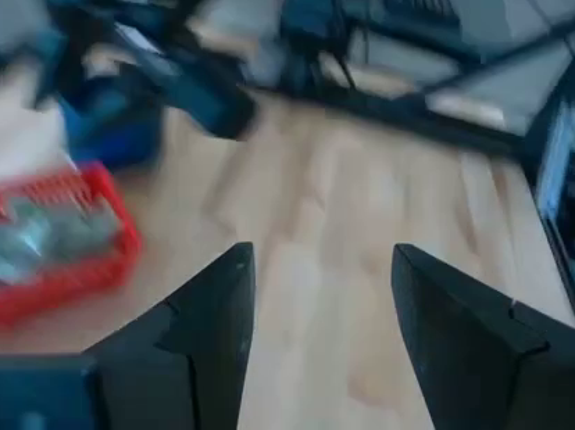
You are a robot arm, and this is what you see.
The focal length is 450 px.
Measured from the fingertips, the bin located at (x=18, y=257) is 0.30 m away.
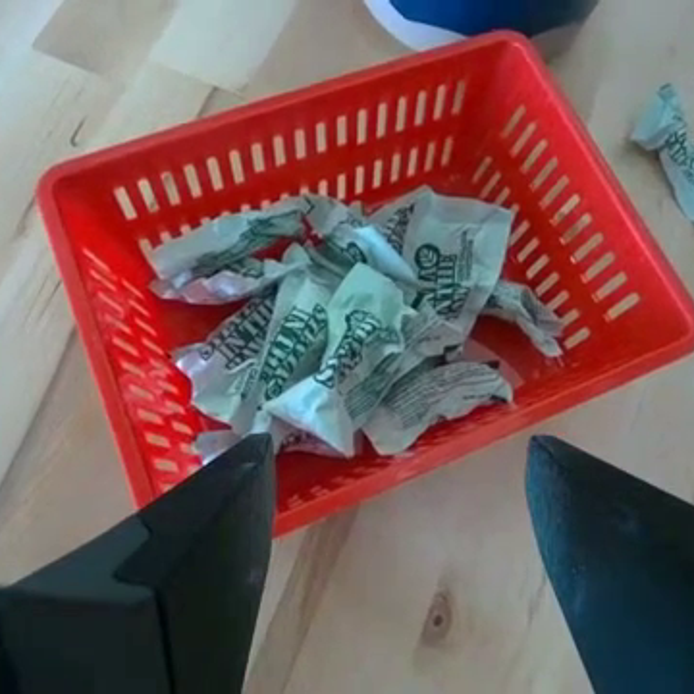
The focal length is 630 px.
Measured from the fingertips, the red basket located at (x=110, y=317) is 0.10 m away.
